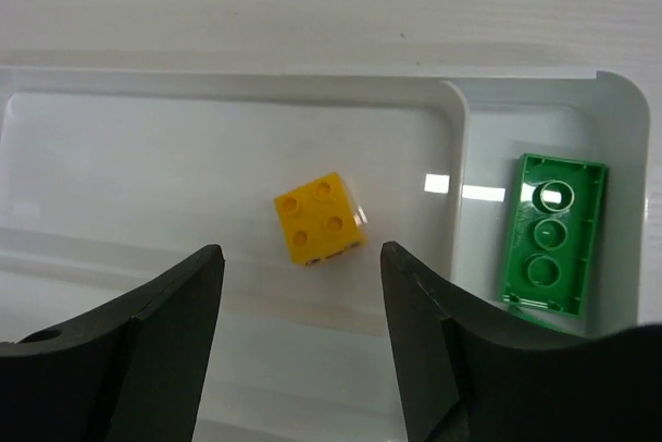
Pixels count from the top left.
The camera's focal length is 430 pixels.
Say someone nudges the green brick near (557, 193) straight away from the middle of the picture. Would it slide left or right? right
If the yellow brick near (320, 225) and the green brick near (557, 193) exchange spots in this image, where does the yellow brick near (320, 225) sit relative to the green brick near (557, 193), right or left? right
